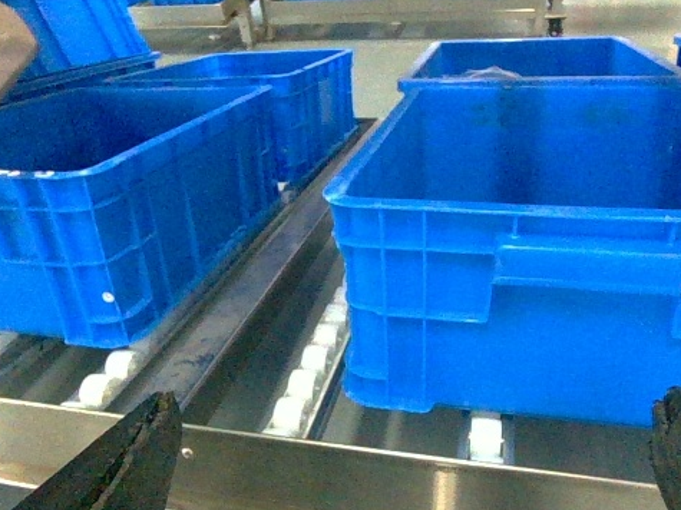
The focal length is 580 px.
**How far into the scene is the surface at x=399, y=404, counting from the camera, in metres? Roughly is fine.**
Roughly 0.40 m from the viewpoint.

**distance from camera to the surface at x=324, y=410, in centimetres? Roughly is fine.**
I'd estimate 45 cm.

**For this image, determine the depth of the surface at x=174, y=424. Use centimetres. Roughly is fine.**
Estimated at 10 cm.

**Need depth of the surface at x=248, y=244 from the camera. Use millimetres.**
Around 746 mm.

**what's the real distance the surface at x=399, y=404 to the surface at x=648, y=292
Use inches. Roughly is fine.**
It comes to 7 in.

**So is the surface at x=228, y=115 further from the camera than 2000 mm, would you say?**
no

